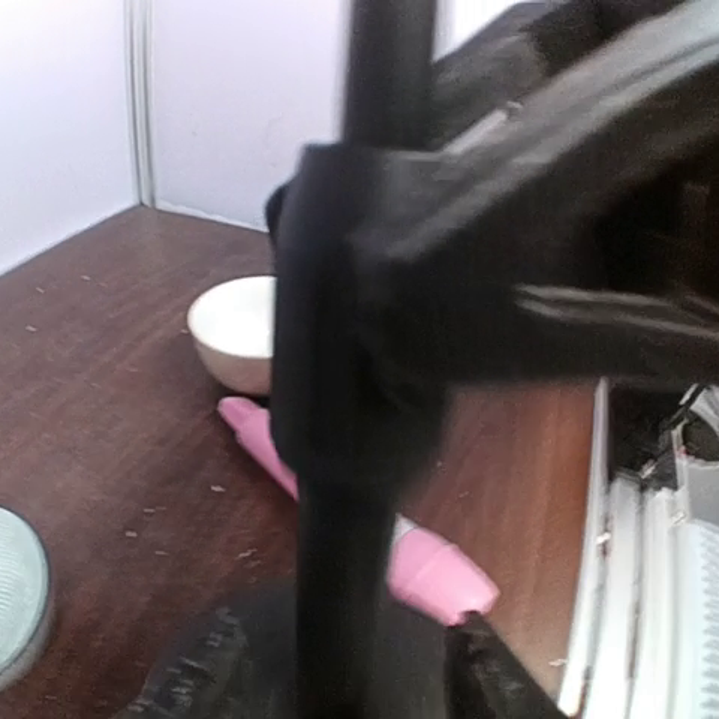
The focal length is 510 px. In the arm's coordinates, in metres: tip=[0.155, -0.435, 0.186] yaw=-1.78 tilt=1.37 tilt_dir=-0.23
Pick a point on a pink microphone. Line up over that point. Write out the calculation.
Pink microphone: pixel (435, 577)
Where the gripper would land: (347, 636)
Gap right in the image ≈ 0.055 m
Gap up in the image ≈ 0.092 m
Image right, in the arm's axes = (cos(yaw), sin(yaw)) = (cos(-1.78), sin(-1.78)) = (-0.208, -0.978)
Image up, in the arm's axes = (-sin(yaw), cos(yaw)) = (0.978, -0.208)
Move = gap right · image right + gap up · image up = 0.055 · (-0.208, -0.978) + 0.092 · (0.978, -0.208) = (0.079, -0.073) m
New position = tip + move = (0.155, -0.435) + (0.079, -0.073) = (0.234, -0.508) m
Distance to move = √(0.079² + (-0.073)²) = 0.108 m
Lined up before moving (within 0.02 m)? 0.108 ≥ 0.02, so no
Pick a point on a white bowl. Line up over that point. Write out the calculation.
White bowl: pixel (231, 318)
Where the gripper would land: (347, 636)
Gap right in the image ≈ -0.089 m
Gap up in the image ≈ 0.320 m
Image right, in the arm's axes = (cos(yaw), sin(yaw)) = (cos(-1.78), sin(-1.78)) = (-0.208, -0.978)
Image up, in the arm's axes = (-sin(yaw), cos(yaw)) = (0.978, -0.208)
Move = gap right · image right + gap up · image up = -0.089 · (-0.208, -0.978) + 0.320 · (0.978, -0.208) = (0.331, 0.020) m
New position = tip + move = (0.155, -0.435) + (0.331, 0.020) = (0.486, -0.415) m
Distance to move = √(0.331² + 0.020²) = 0.332 m
Lined up before moving (within 0.02 m)? 0.332 ≥ 0.02, so no
